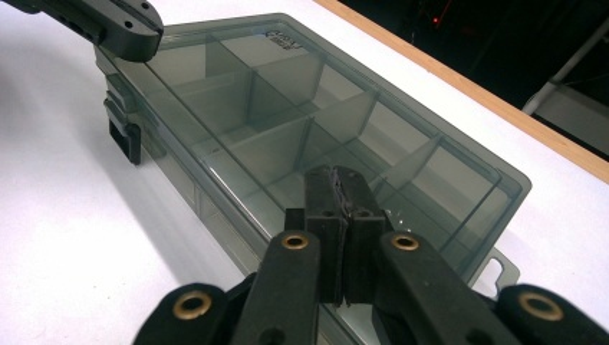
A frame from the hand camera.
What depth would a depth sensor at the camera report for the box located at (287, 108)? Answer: Approximately 170 mm.
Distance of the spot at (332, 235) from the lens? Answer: Approximately 77 mm.
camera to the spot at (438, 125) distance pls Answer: Approximately 180 mm.
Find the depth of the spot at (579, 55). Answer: Approximately 1129 mm.
